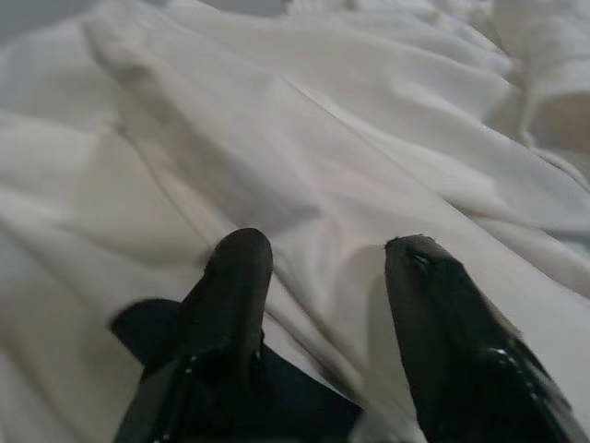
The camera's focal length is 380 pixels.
### depth from camera for point (473, 135)
Answer in meters. Digits only.
0.143

### How far off is point (341, 365) from whoever took this picture? Answer in meters. Digits only.
0.096

### Of the two, point (307, 384) and point (79, 221), which is closest to the camera?
point (307, 384)

### Could you tell me how far apart point (79, 221) and point (550, 281) really are? Answer in meters. Digits only.
0.150

### What's the distance to point (169, 182) from the camera position? Answer in meters. Digits only.
0.126

### depth of point (54, 217)
Answer in meters. Digits only.
0.122

